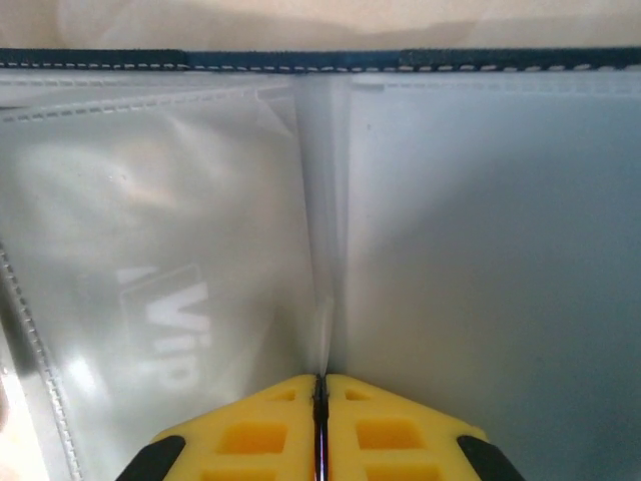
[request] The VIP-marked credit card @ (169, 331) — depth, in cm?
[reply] Approx. 10.8 cm.
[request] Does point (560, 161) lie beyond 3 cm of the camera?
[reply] Yep.
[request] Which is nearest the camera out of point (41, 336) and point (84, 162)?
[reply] Point (84, 162).
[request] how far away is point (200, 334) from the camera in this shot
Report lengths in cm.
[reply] Approx. 10.3 cm.
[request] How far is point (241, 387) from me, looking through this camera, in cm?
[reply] Approx. 10.3 cm.
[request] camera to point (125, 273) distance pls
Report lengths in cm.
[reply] Approx. 10.8 cm.
